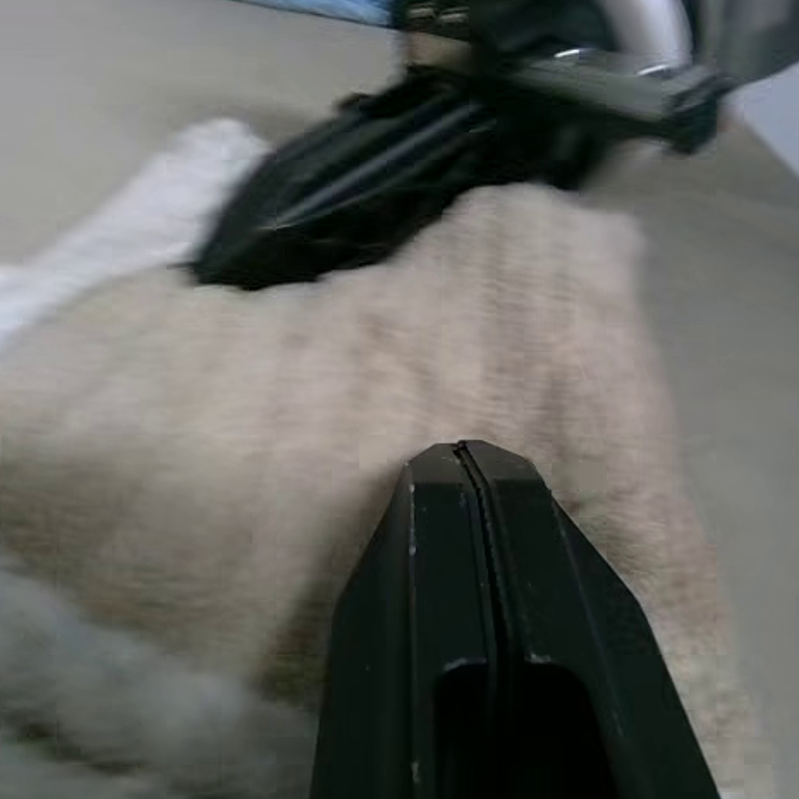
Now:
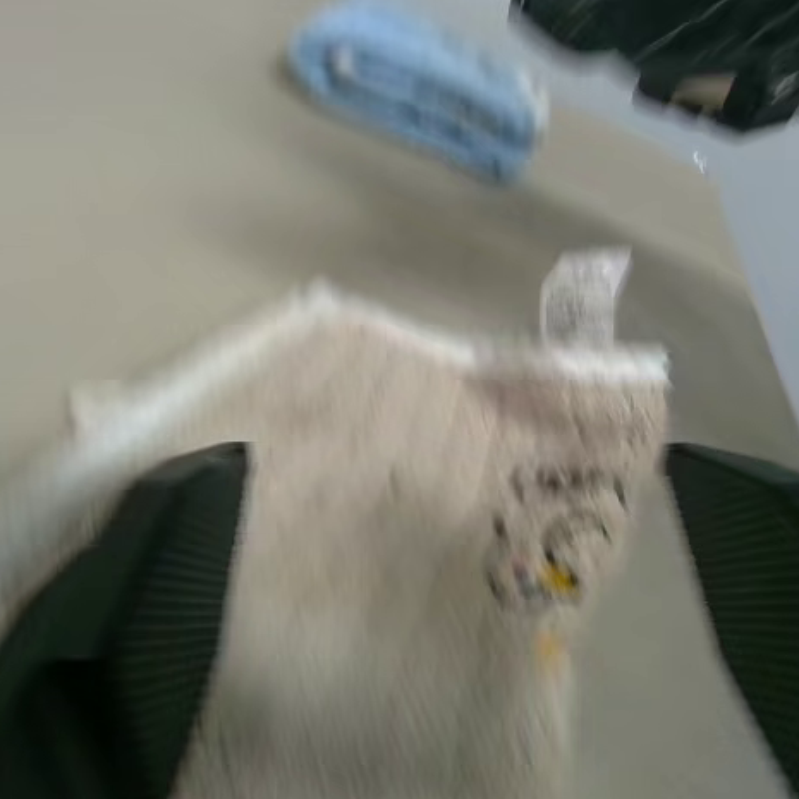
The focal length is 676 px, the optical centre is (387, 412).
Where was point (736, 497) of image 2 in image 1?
on the gripper
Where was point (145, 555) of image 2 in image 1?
on the gripper
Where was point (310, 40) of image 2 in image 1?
out of view
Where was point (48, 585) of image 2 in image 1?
on the gripper
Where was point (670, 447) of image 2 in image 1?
on the gripper
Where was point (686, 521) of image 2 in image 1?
on the gripper
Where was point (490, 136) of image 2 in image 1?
out of view
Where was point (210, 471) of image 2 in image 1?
on the gripper
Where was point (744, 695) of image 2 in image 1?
on the gripper
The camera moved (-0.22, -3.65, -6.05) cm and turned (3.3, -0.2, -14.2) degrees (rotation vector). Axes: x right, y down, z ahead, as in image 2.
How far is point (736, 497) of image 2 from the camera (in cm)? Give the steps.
Same point in image 1: it moves with the camera, so can't triangulate
Depth by eye: about 8.5 cm
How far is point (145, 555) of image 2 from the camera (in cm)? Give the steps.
Same point in image 1: it moves with the camera, so can't triangulate
Depth by eye: about 6.8 cm
